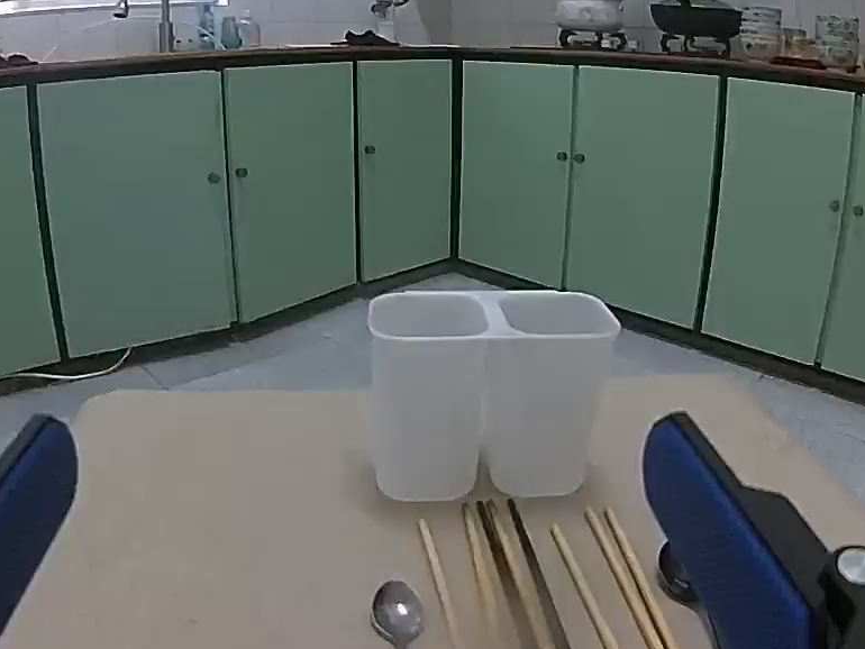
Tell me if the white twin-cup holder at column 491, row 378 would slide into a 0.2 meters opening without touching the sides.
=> yep
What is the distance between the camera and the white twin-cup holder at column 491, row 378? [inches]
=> About 15.7 inches.
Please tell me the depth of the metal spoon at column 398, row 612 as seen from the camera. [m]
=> It's roughly 0.324 meters from the lens.
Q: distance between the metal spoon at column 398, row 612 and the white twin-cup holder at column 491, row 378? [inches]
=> That's roughly 5.8 inches.
